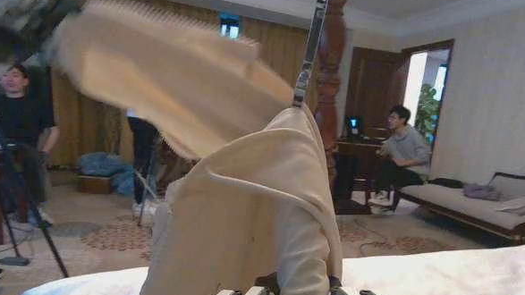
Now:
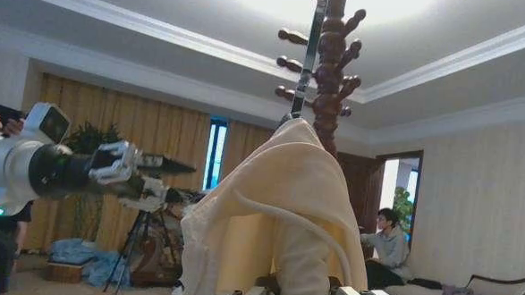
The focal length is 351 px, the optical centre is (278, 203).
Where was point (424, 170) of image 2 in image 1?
[453, 63]
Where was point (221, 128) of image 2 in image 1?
[232, 28]
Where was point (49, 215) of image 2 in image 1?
[72, 131]
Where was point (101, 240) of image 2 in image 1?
[124, 152]
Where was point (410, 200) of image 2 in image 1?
[437, 98]
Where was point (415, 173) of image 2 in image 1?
[444, 68]
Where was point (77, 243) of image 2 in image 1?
[102, 156]
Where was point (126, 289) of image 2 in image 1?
[153, 197]
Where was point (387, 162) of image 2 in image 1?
[414, 56]
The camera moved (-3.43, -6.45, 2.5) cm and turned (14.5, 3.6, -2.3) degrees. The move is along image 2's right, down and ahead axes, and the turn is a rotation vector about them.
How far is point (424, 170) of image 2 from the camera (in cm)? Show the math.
Match in image 1: (453, 63)
Lens distortion: small
Without the rotation = (453, 63) rotated by (-14.5, -3.6, 2.3) degrees = (420, 167)
Disparity in x = 420 − 424 = -4 px, too small to triangulate
Depth by eye ≈ 462.5 cm
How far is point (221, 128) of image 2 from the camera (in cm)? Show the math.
Match in image 1: (232, 28)
Lens distortion: small
Without the rotation = (232, 28) rotated by (-14.5, -3.6, 2.3) degrees = (219, 125)
Disparity in y = 125 − 128 = -3 px, too small to triangulate
Depth by eye ≈ 534.0 cm
